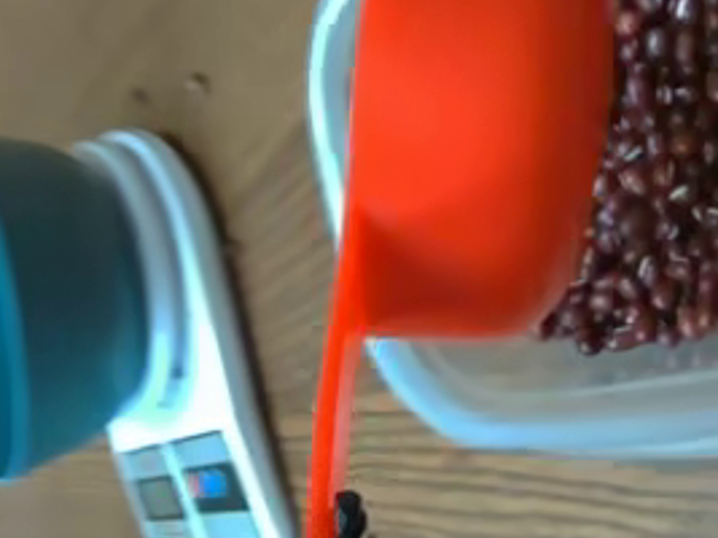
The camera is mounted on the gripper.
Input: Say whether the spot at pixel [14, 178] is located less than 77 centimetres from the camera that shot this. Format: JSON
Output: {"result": true}
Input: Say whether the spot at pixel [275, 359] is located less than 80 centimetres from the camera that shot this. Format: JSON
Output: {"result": true}
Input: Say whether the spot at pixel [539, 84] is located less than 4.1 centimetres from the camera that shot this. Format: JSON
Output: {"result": false}
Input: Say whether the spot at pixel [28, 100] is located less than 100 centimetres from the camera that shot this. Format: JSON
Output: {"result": true}
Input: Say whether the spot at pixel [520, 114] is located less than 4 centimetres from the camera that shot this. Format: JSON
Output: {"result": false}
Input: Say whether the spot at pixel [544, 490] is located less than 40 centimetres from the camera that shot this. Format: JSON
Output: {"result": true}
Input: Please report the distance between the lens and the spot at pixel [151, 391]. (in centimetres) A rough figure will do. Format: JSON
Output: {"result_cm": 41}
